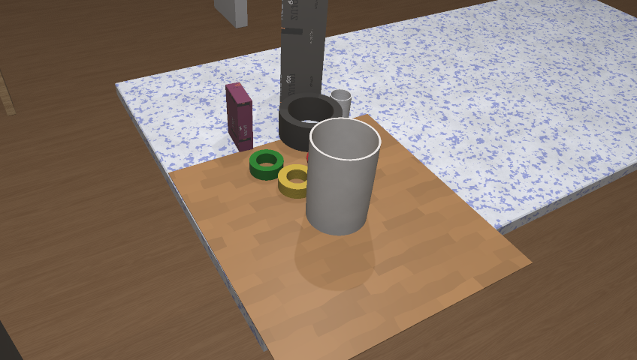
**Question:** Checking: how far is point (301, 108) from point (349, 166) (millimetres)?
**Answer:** 293

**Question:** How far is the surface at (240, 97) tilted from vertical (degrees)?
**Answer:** 90

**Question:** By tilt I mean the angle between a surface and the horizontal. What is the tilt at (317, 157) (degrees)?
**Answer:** 90

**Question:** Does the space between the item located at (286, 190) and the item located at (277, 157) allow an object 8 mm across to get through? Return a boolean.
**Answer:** false

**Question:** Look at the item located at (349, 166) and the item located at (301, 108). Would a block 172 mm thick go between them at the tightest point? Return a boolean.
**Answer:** false

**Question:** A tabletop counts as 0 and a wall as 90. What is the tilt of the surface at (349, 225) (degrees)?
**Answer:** 89

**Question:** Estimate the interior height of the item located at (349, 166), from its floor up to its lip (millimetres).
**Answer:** 126

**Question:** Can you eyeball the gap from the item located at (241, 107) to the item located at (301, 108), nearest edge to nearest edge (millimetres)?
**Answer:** 51

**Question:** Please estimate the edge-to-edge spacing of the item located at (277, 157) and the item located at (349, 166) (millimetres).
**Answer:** 68

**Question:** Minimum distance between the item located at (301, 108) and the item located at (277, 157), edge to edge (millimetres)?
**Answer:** 41

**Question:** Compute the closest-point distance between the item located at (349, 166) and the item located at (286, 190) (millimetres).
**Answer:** 7

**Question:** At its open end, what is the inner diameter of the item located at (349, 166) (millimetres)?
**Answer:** 85

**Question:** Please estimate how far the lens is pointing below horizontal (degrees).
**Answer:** 41

